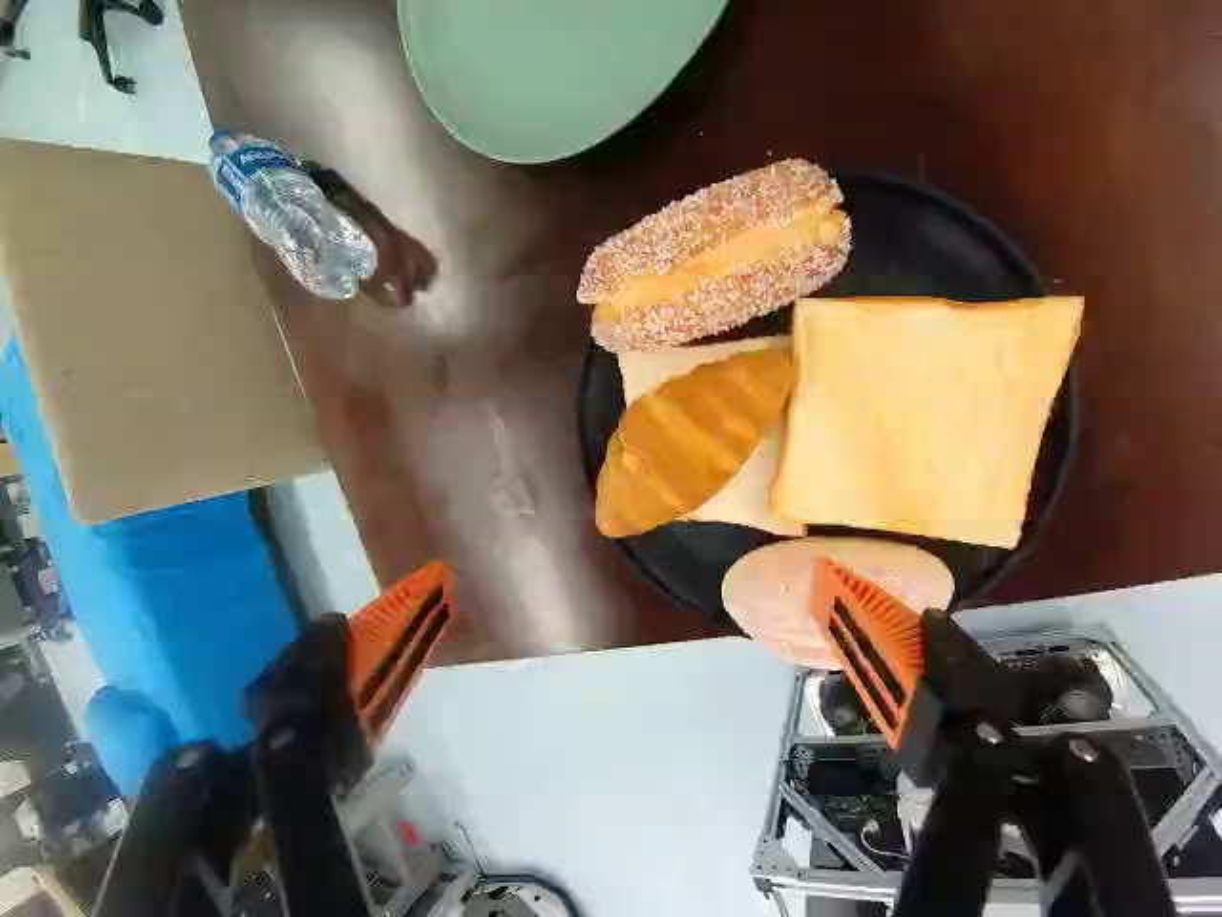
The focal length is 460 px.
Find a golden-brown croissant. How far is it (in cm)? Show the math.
Position in the image: (699, 438)
Edges: (650, 390), (734, 474)
Apparent size = sqrt((734 - 650)^2 + (474 - 390)^2) = 119 px
True size ≈ 6.0 cm
Depth = focal length * true size / apparent size = 460 * 6.0 / 119 = 23.2 cm
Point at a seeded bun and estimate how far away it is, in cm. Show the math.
Position in the image: (718, 258)
Edges: (592, 314), (841, 204)
Apparent size = sqrt((841 - 592)^2 + (314 - 204)^2) = 272 px
True size ≈ 12.4 cm
Depth = focal length * true size / apparent size = 460 * 12.4 / 272 = 21.0 cm
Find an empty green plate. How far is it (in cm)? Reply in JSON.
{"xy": [552, 75], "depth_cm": 27.5}
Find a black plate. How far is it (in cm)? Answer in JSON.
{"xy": [1054, 449], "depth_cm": 20.0}
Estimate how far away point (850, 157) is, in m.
0.223
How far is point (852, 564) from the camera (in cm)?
21.5
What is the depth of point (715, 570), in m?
0.289
